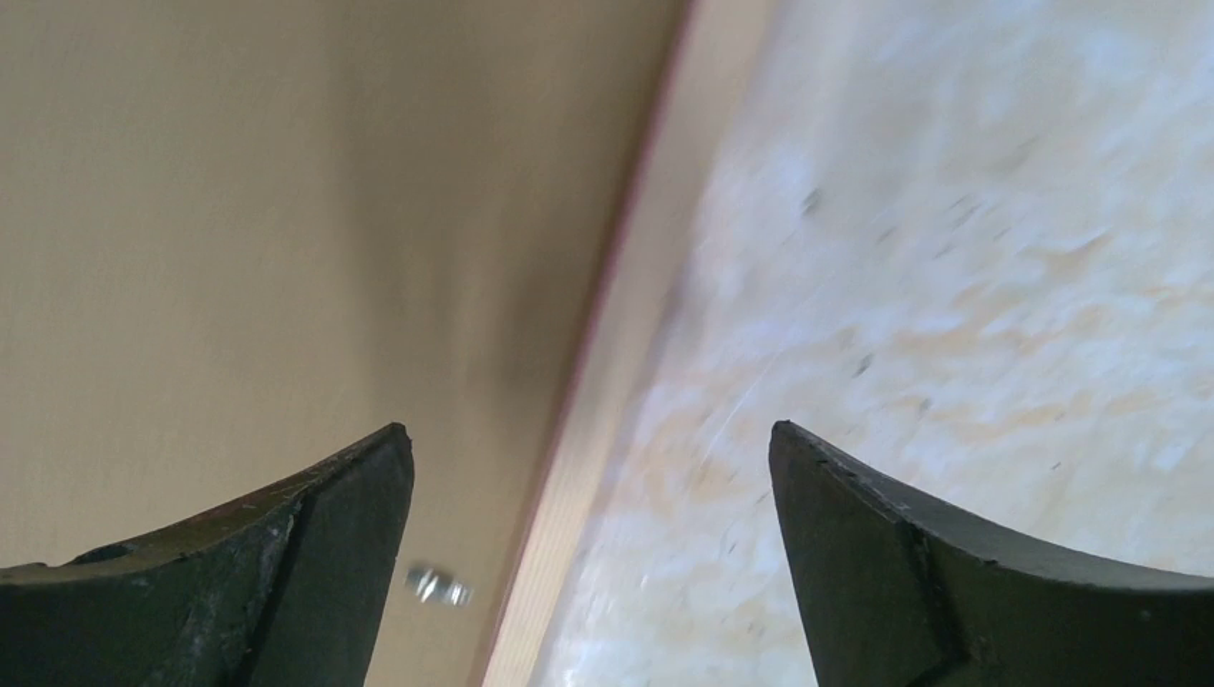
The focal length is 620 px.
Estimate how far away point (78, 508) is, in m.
0.186
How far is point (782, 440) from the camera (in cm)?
13.8
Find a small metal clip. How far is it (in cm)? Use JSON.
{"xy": [438, 584], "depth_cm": 21.4}
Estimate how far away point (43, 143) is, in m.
0.144
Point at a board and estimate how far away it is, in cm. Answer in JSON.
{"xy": [287, 215], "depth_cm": 15.7}
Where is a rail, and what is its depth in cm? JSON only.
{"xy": [632, 329], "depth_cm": 18.1}
